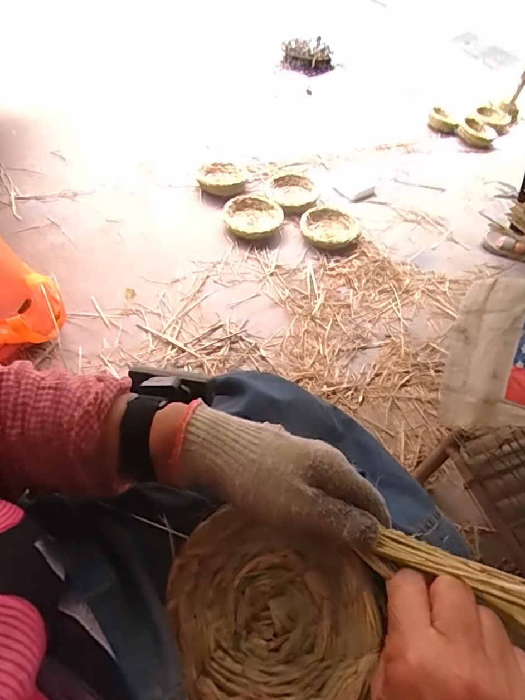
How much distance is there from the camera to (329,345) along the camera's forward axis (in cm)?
109.9

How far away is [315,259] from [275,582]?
110.9 centimetres

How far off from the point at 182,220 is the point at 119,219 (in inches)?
7.87

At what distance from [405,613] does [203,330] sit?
0.92 m

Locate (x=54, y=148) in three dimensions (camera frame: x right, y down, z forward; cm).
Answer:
(-77.2, -74.9, 158.2)

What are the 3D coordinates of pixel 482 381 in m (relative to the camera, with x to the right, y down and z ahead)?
(0.321, 0.046, 0.620)

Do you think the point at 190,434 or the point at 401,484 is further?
the point at 401,484

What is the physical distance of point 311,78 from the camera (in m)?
2.15

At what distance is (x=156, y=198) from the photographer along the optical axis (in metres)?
1.41

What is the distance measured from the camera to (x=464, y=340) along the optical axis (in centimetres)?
66.4

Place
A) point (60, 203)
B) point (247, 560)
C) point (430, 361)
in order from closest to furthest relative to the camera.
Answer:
point (247, 560) → point (430, 361) → point (60, 203)

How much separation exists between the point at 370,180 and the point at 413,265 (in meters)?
0.45

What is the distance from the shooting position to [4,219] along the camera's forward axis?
4.436 ft

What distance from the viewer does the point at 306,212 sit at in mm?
1395

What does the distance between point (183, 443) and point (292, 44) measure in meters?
2.43

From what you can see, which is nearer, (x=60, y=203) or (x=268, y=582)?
(x=268, y=582)

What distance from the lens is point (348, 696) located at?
251 mm

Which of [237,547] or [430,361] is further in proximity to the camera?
[430,361]

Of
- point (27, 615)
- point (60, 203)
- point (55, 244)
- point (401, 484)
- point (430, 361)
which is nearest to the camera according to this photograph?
point (27, 615)

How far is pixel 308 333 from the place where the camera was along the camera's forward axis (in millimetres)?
1125

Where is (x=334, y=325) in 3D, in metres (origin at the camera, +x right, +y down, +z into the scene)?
(0.193, -0.067, 1.146)

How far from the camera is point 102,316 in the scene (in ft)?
3.60

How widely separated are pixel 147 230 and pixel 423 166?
3.764 feet
